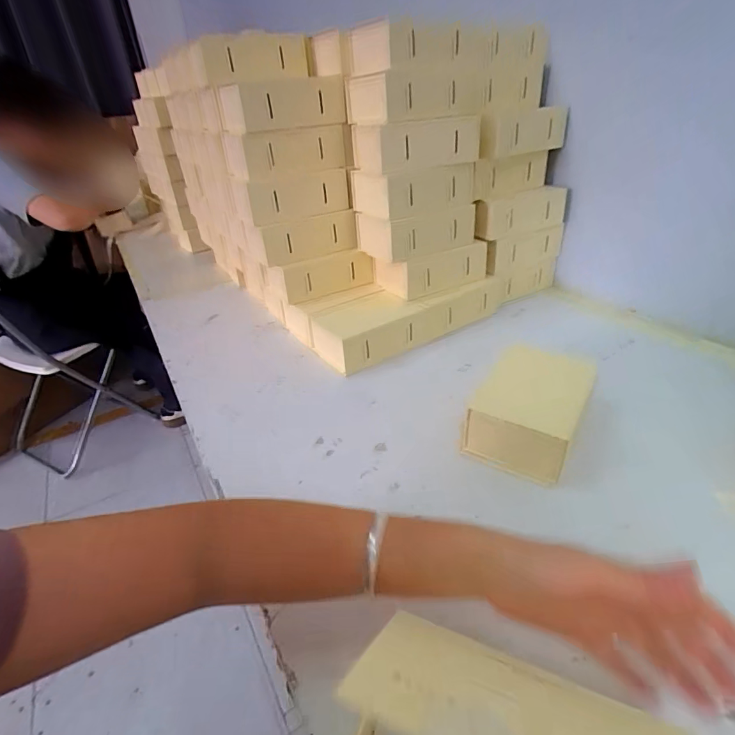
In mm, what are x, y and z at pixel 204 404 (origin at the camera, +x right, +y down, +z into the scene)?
(-220, 50, 583)

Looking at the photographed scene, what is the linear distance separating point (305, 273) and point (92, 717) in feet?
3.43

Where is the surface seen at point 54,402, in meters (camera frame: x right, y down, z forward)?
(-1.261, 0.143, 1.742)

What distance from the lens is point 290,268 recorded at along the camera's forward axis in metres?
0.68

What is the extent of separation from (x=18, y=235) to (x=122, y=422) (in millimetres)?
765

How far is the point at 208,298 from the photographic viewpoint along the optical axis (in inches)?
34.95

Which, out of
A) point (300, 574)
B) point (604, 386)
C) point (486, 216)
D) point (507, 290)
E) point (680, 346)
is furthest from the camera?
point (507, 290)

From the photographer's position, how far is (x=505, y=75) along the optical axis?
709 millimetres

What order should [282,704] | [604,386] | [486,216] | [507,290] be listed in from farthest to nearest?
1. [282,704]
2. [507,290]
3. [486,216]
4. [604,386]

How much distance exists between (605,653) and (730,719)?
7.7cm

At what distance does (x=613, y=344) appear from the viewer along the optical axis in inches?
25.79

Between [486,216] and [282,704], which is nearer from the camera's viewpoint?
[486,216]

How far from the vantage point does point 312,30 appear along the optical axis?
637 mm

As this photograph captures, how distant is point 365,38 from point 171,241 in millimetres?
1022

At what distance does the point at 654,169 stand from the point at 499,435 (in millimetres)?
567

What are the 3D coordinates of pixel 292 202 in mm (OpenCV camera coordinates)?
(-115, -253, 661)

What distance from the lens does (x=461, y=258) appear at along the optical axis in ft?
2.34

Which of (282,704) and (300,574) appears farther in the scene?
(282,704)

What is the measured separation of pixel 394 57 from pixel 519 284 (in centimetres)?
42.1

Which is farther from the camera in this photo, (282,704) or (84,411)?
(84,411)

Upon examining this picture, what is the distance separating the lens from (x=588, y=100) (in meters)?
0.67

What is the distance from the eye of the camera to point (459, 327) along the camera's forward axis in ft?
2.35

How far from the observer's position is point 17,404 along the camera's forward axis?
5.109 feet
